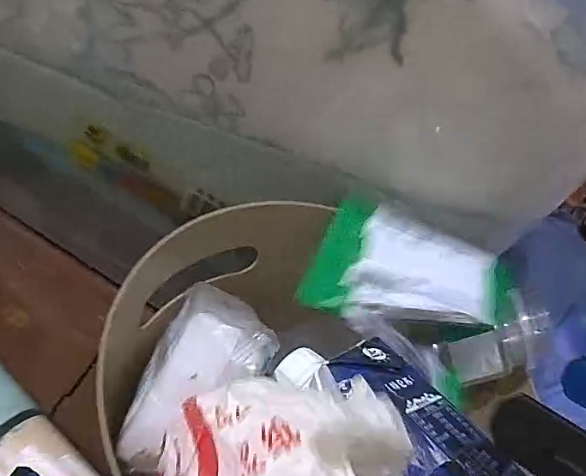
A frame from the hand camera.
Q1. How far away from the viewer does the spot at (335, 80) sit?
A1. That's 237 millimeters.

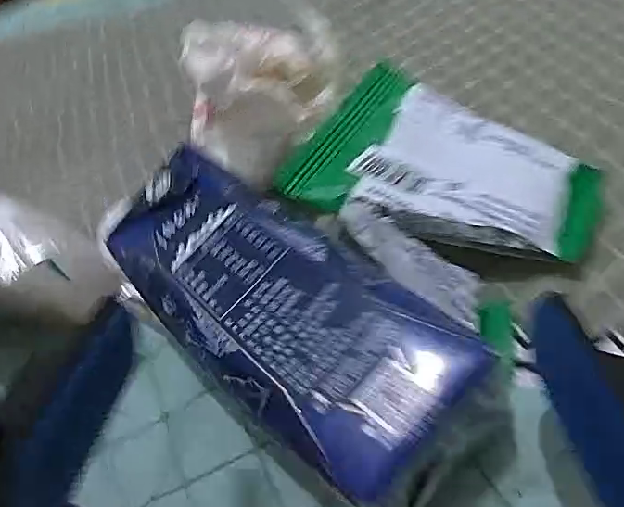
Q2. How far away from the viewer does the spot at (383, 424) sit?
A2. That's 107 millimeters.

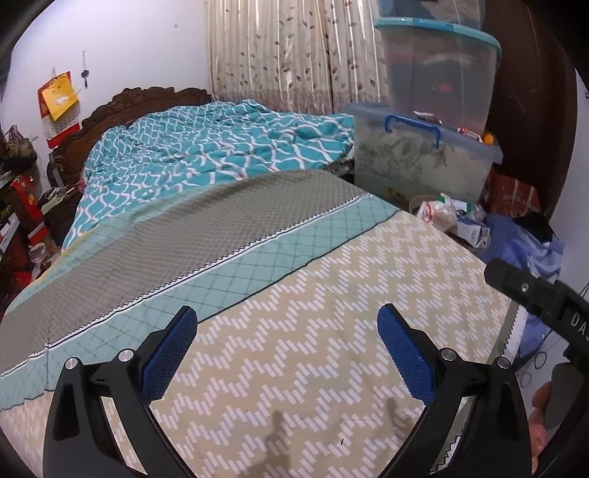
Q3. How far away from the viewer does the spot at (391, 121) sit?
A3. That's 453 millimeters.

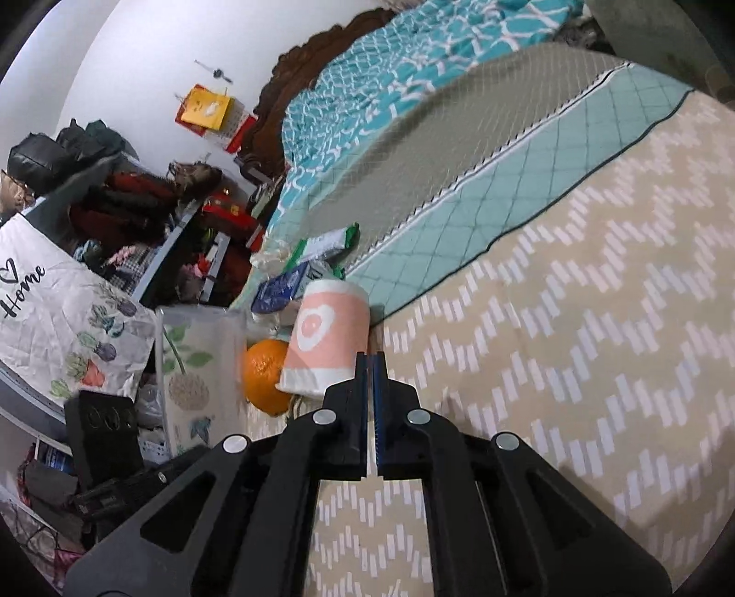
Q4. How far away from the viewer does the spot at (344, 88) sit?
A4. That's 1367 millimeters.

